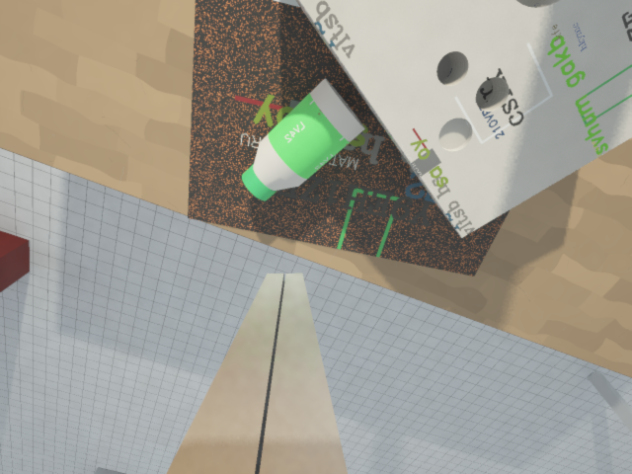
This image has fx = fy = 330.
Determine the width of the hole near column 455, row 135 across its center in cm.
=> 2.1 centimetres.
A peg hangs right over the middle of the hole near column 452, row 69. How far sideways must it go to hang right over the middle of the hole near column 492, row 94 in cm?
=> 3.0 centimetres.
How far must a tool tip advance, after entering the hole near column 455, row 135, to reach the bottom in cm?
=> 0.6 centimetres.
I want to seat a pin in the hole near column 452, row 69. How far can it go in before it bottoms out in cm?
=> 3.0 centimetres.
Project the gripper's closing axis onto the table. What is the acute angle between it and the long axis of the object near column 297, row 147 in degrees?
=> 42 deg.
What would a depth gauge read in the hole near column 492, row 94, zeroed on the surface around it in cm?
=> 2.2 centimetres.
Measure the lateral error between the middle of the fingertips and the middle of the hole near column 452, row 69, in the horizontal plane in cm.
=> 11.3 centimetres.
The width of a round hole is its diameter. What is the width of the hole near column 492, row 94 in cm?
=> 1.9 centimetres.
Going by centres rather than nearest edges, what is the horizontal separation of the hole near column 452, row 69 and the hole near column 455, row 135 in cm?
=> 3.8 centimetres.
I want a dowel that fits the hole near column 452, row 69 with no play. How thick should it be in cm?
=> 1.8 centimetres.
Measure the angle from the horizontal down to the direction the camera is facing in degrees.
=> 62 deg.
